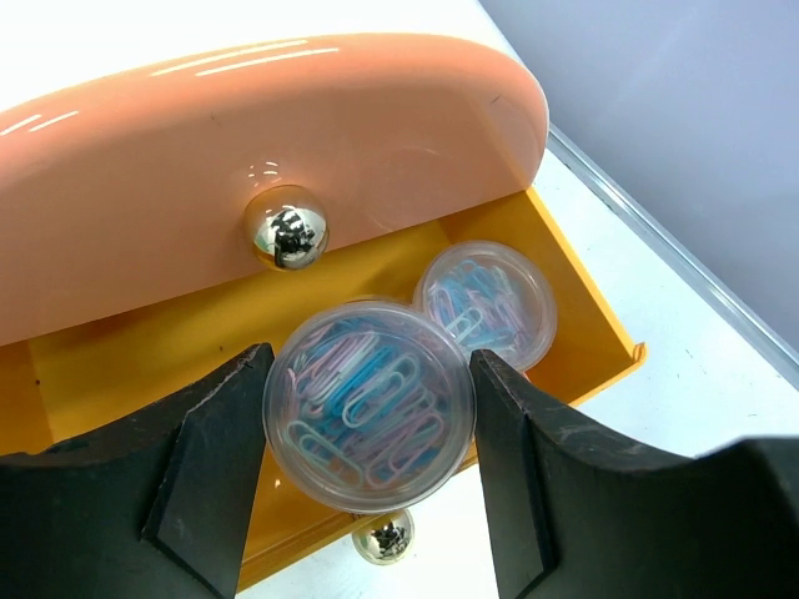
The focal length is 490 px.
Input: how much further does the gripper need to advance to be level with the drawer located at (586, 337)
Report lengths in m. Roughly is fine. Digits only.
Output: 0.03
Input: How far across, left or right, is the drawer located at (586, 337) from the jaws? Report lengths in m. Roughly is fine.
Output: right: 0.08
